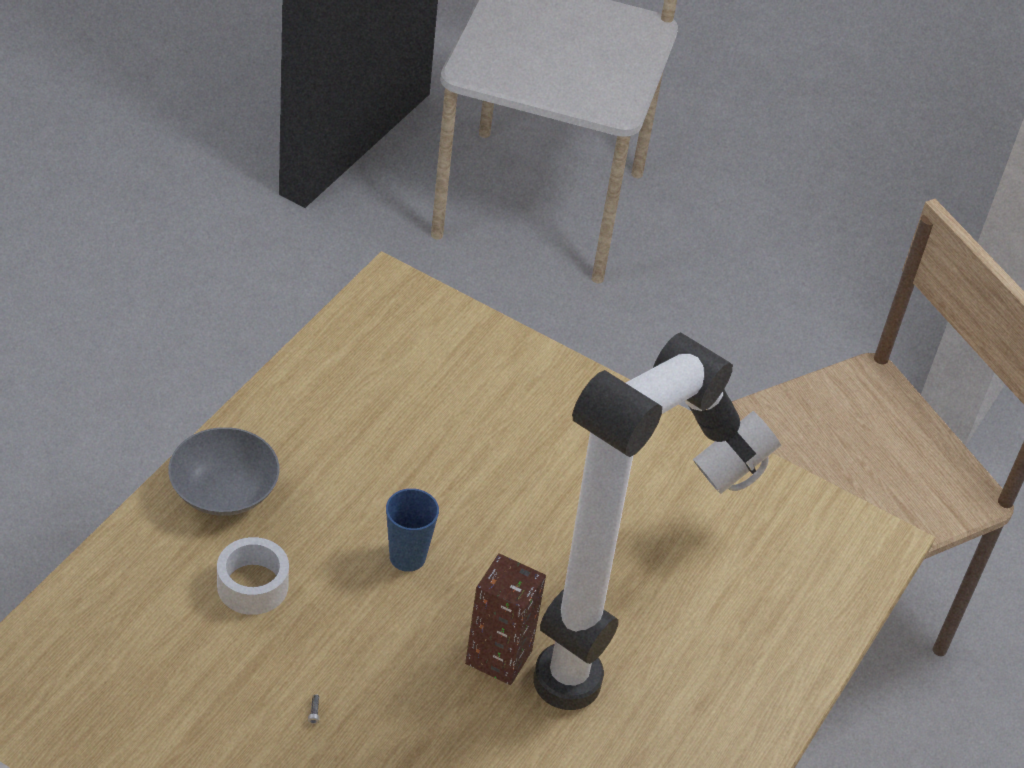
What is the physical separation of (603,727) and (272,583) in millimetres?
505

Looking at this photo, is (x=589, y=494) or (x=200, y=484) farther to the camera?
(x=200, y=484)

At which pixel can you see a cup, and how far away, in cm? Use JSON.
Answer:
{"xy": [410, 527], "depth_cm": 292.9}

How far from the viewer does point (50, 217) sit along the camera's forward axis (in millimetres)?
4473

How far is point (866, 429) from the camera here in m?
3.656

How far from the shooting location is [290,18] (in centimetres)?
420.9

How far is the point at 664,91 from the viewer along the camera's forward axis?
16.371 ft

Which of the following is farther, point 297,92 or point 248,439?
point 297,92

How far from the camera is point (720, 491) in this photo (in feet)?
9.480

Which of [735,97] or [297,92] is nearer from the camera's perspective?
[297,92]

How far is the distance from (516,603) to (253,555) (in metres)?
0.435

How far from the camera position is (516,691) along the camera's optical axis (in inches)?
110.17

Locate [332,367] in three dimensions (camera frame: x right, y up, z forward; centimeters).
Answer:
(-28.4, 2.6, 317.6)

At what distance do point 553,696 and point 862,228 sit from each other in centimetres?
224.4

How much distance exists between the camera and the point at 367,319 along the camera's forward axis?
3.255 m

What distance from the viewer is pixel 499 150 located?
4778 mm

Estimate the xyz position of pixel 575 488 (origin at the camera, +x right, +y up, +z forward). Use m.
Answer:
(0.097, -0.159, 3.058)

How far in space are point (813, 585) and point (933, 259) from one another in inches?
32.35
